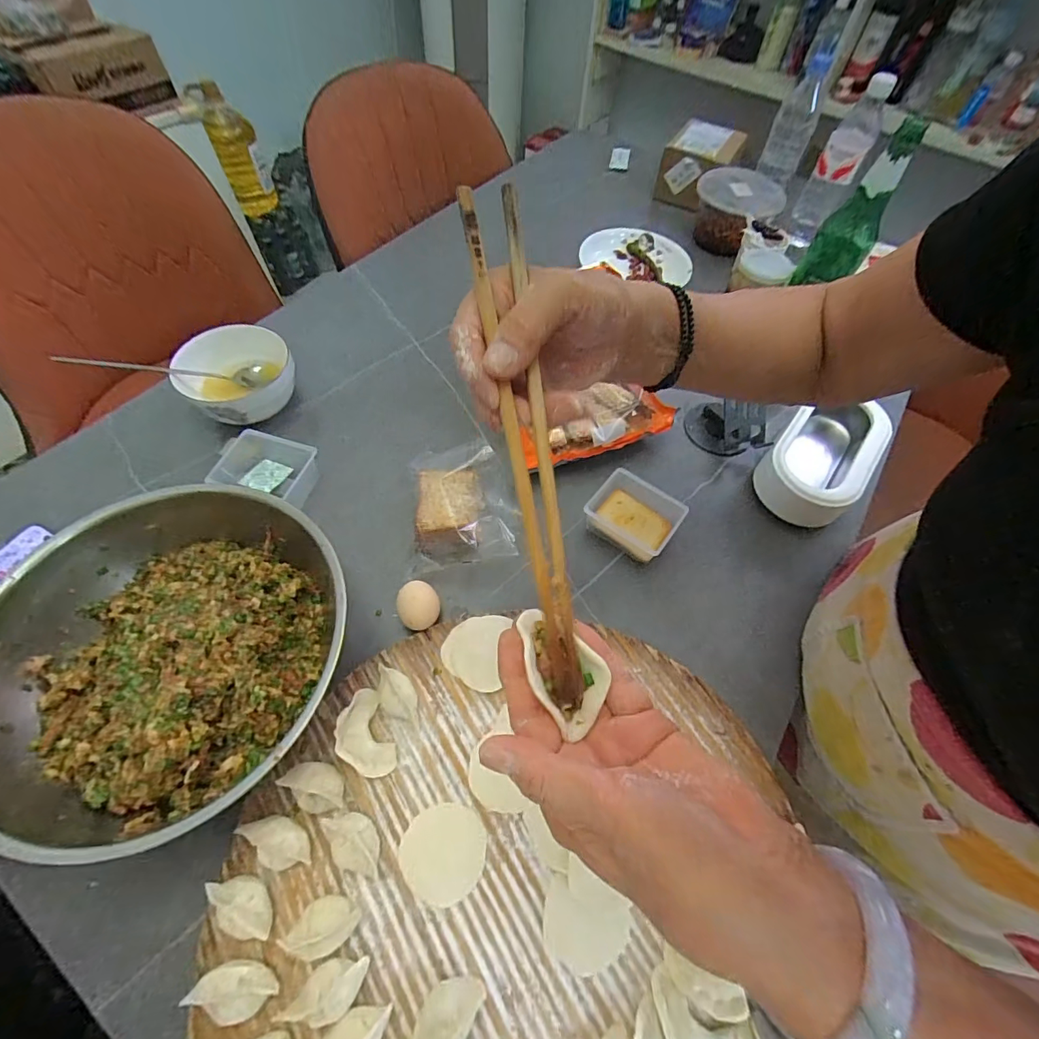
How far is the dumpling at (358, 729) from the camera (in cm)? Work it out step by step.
Edges: (356, 691), (386, 776)
Actual size across the view ≈ 7.4 cm
Size in pixels = sqrt((386 - 356)^2 + (776 - 691)^2) = 90 px
Focal length ≈ 470 px
Depth = focal length * actual size / size in pixels = 470 * 7.4 / 90 = 38.6 cm
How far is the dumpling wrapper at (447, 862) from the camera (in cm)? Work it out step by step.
Edges: (442, 803), (442, 909)
Actual size across the view ≈ 8.0 cm
Size in pixels = 909 - 803 = 106 px
Depth = focal length * actual size / size in pixels = 470 * 8.0 / 106 = 35.5 cm
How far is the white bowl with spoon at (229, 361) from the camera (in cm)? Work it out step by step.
Edges: (168, 375), (295, 374)
Actual size across the view ≈ 15.3 cm
Size in pixels = sqrt((295 - 168)^2 + (375 - 374)^2) = 127 px
Depth = focal length * actual size / size in pixels = 470 * 15.3 / 127 = 56.6 cm
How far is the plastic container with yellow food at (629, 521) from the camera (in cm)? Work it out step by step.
Edges: (597, 490), (670, 539)
Actual size across the view ≈ 9.4 cm
Size in pixels = sqrt((670 - 597)^2 + (539 - 490)^2) = 88 px
Depth = focal length * actual size / size in pixels = 470 * 9.4 / 88 = 50.2 cm
